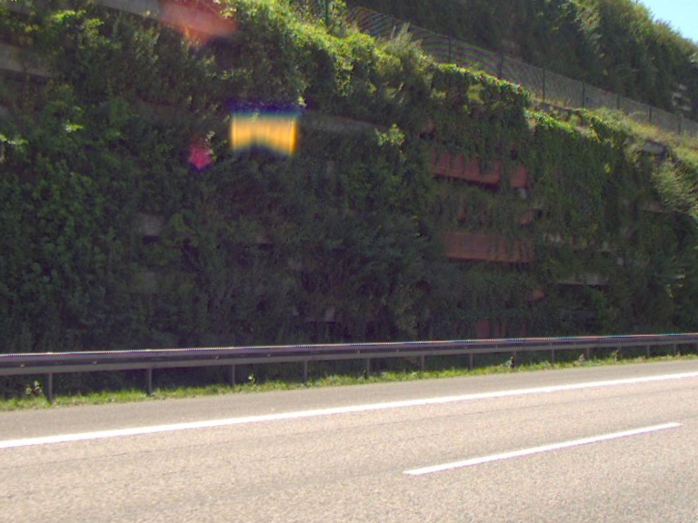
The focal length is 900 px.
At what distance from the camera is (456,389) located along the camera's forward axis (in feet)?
54.2

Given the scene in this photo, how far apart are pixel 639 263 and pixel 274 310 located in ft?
66.5

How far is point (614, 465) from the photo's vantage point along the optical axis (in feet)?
29.3

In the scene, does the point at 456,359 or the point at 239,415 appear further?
the point at 456,359

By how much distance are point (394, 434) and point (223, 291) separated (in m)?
10.2

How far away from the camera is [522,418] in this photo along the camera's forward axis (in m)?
12.4

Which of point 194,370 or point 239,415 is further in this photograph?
point 194,370

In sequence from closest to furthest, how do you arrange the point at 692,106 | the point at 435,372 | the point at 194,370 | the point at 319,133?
the point at 194,370
the point at 435,372
the point at 319,133
the point at 692,106

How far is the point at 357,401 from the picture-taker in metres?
14.4

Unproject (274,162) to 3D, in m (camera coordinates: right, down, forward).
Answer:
(-1.75, -2.24, 21.31)

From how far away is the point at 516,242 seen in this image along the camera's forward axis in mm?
30610

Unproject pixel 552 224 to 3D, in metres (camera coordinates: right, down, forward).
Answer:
(6.74, -1.16, 32.38)

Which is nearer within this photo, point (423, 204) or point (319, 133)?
point (319, 133)

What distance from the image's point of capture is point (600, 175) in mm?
35719

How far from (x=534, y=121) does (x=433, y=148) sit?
6.26 metres

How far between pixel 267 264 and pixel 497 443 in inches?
482

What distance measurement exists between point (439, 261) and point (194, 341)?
30.7 ft

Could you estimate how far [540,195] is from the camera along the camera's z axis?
32.1 meters

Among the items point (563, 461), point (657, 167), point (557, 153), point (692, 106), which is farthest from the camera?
point (692, 106)

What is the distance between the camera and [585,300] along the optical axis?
3294 cm

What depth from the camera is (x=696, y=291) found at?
4031 centimetres

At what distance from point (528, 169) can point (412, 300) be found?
8.91 metres

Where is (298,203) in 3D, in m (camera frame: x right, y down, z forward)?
(-1.30, -1.37, 22.73)
